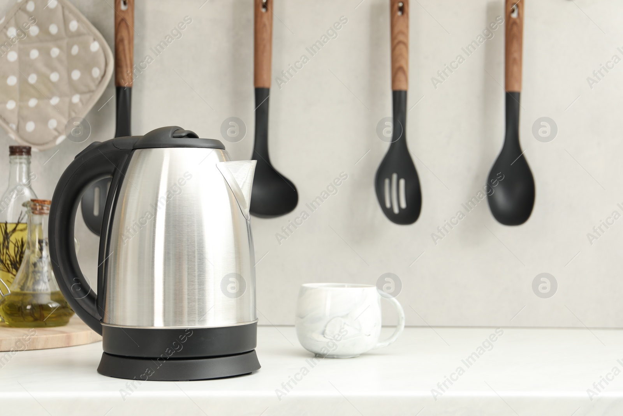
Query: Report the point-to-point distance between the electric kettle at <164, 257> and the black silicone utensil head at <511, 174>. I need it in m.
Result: They're about 0.570 m apart.
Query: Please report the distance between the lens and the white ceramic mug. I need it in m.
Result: It's about 0.827 m away.
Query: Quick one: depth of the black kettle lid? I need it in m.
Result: Roughly 0.750 m from the viewpoint.
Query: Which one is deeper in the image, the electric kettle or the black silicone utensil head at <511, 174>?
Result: It would be the black silicone utensil head.
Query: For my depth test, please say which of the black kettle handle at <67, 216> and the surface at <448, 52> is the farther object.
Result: The surface at <448, 52> is the more distant one.
